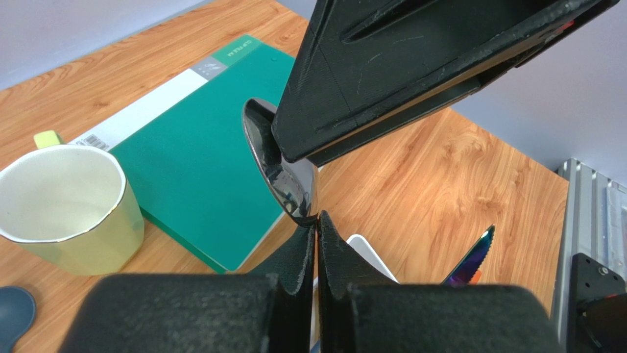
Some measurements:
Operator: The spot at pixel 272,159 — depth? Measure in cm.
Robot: Approx. 10.7 cm
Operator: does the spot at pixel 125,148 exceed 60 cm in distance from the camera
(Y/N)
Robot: N
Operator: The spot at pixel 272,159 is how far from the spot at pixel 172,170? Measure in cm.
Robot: Approx. 29.4 cm
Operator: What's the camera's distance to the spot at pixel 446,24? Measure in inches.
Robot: Approx. 3.1 in
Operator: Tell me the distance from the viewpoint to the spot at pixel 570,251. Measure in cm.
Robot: Approx. 45.7 cm
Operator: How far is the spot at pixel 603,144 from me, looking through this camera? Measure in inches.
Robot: Approx. 21.5 in
